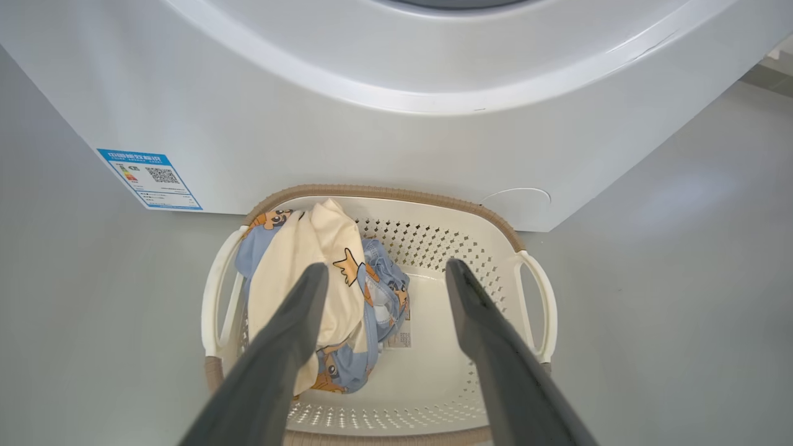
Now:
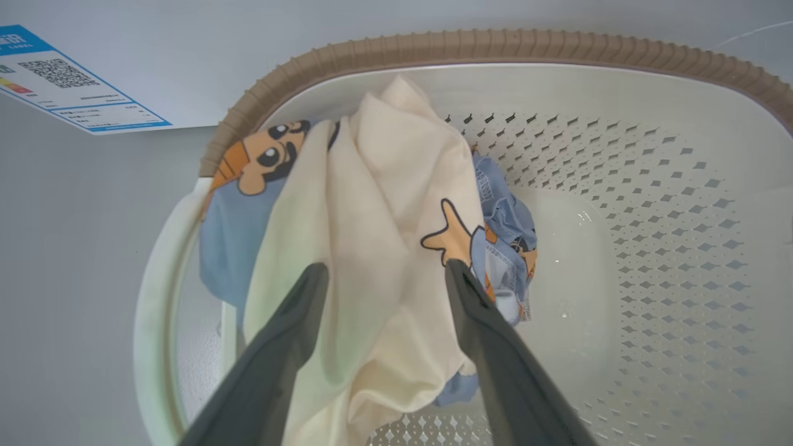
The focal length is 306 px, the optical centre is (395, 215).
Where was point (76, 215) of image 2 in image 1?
[113, 230]
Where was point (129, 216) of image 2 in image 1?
[153, 237]
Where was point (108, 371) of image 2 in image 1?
[99, 340]
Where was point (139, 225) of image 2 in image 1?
[159, 244]
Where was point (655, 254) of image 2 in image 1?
hidden
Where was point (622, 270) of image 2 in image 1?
hidden
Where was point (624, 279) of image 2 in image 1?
hidden
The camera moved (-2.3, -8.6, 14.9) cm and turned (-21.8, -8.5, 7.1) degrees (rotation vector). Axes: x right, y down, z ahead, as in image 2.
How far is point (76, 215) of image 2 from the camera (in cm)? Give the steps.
In image 1: (113, 230)
Lens distortion: too large to triangulate
Depth by eye ≈ 24.1 cm
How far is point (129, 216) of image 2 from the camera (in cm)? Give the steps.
In image 1: (153, 237)
Lens distortion: too large to triangulate
Depth by eye ≈ 24.2 cm
